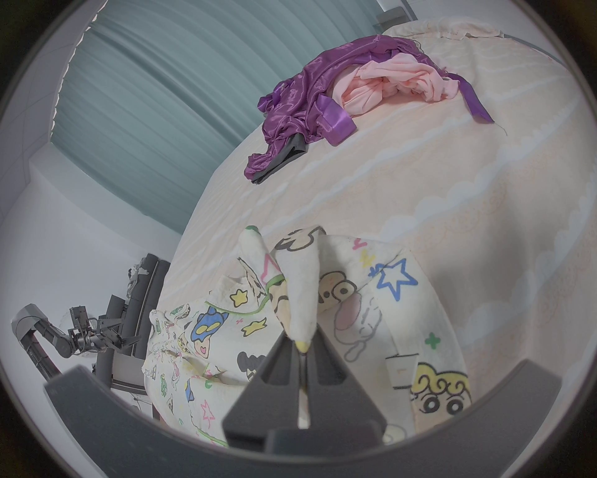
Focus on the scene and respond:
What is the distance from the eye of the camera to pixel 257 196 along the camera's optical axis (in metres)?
0.287

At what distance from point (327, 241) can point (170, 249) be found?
235.1 cm

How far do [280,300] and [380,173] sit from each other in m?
0.139

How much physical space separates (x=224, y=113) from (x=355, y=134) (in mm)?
1426

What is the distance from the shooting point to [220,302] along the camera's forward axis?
16.6 centimetres

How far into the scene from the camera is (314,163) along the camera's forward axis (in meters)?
0.220

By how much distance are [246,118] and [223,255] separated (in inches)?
54.74

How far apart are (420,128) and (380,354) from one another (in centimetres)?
20.8

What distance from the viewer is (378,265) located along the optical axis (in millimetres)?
92

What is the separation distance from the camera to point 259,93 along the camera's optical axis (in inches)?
38.42

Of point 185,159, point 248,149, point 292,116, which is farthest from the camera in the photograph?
point 185,159

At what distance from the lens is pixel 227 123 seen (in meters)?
1.128

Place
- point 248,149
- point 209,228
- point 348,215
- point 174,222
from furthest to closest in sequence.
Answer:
point 174,222 > point 248,149 > point 209,228 > point 348,215

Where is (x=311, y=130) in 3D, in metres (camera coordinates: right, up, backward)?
(0.025, 0.196, -0.256)

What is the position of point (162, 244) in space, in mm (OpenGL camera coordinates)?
(-1725, -54, -1674)

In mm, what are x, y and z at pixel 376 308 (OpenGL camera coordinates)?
(48, -42, -88)

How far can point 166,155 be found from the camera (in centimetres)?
121.2

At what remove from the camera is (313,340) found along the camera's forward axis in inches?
2.69

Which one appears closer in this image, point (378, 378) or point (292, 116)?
point (378, 378)

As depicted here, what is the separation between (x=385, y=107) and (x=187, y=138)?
167.2 cm

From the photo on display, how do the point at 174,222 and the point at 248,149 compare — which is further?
the point at 174,222

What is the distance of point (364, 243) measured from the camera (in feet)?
0.322

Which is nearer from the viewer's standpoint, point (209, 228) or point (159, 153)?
point (209, 228)
